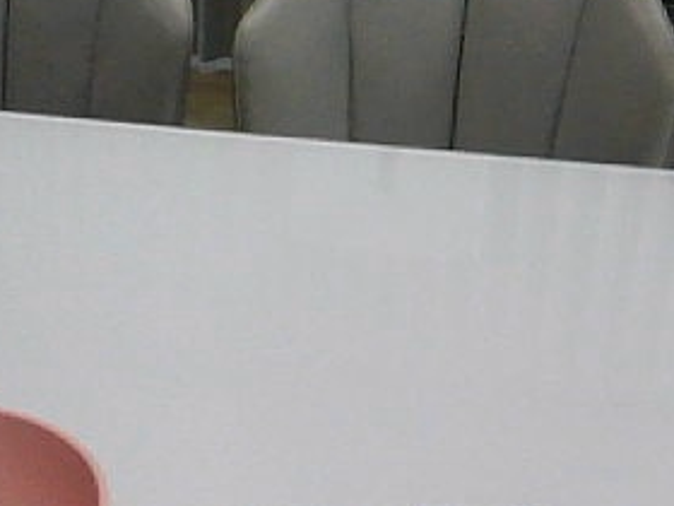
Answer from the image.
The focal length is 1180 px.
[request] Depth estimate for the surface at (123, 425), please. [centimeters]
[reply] 51 centimeters
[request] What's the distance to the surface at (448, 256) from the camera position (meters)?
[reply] 0.71 meters
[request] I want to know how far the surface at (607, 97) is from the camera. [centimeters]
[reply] 122 centimeters
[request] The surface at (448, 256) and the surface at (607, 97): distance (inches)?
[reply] 23 inches
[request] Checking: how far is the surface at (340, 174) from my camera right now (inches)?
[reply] 33 inches
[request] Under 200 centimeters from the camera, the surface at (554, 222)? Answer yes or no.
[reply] Yes
